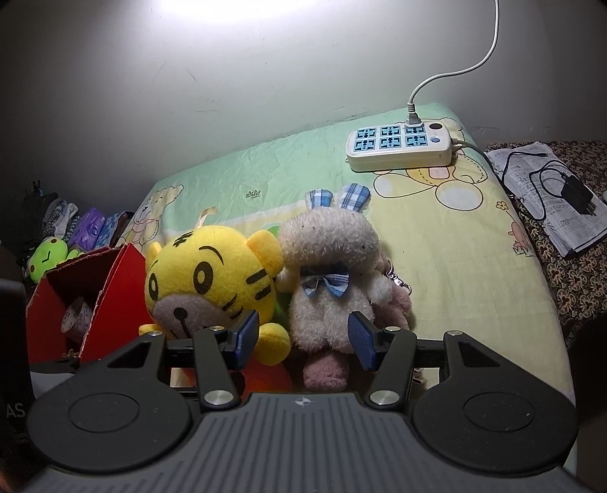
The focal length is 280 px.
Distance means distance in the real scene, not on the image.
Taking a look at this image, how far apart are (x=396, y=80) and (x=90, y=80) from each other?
747 millimetres

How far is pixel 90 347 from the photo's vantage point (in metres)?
0.202

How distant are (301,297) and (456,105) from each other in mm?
558

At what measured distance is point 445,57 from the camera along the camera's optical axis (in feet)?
1.392

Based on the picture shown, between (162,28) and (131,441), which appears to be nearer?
(131,441)

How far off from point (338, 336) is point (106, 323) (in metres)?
0.230

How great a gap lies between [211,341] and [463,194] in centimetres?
35.8

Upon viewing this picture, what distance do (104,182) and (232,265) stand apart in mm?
847

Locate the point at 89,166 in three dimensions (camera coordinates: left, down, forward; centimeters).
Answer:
(69.3, -25.6, 68.8)

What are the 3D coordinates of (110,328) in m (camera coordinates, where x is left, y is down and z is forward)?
(0.201, 0.085, 0.233)

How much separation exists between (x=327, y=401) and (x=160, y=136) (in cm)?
74.9

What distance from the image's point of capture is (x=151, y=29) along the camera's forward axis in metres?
0.403

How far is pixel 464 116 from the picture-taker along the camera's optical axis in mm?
515

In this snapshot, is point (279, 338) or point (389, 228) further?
point (389, 228)

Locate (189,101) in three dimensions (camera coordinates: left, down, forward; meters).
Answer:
(0.265, -0.332, 0.551)

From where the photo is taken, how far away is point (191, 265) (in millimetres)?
188

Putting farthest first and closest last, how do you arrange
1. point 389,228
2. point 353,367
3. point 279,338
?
1. point 389,228
2. point 353,367
3. point 279,338

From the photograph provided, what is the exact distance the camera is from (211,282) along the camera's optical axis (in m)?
0.185

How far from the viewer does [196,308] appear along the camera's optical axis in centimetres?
18.7

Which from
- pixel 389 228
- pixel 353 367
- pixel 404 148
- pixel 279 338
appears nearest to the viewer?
pixel 279 338

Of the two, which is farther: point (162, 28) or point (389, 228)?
point (162, 28)

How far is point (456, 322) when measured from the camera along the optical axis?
236mm

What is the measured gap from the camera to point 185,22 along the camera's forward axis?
40.4 cm
